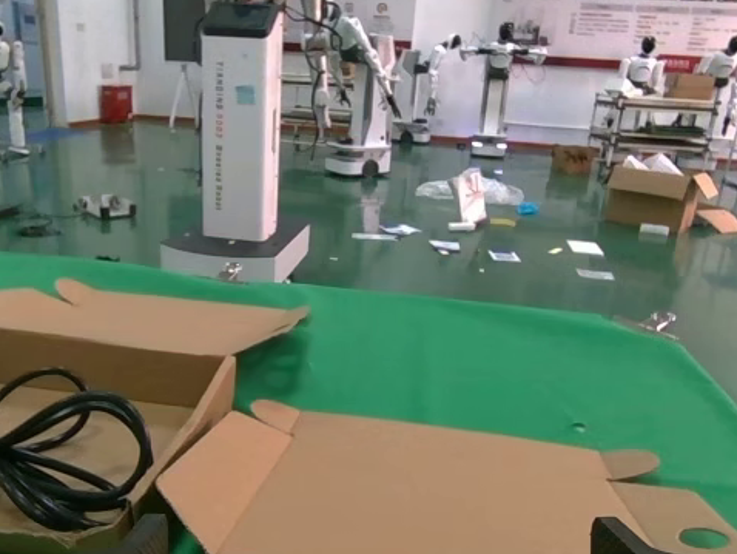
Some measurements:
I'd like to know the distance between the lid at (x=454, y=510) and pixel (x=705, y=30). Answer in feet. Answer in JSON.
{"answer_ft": 24.1}
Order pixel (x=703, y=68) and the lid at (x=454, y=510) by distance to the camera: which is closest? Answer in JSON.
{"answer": "lid at (x=454, y=510)"}
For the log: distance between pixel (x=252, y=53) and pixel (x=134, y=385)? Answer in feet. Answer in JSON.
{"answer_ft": 7.0}
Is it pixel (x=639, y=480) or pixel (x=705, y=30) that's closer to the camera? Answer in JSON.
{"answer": "pixel (x=639, y=480)"}
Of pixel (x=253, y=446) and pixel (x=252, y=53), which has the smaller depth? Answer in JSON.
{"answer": "pixel (x=253, y=446)"}
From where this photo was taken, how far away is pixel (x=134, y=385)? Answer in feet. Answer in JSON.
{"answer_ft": 1.6}
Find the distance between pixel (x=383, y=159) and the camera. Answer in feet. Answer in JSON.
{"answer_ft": 18.5}
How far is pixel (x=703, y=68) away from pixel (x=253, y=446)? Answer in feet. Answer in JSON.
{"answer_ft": 22.2}
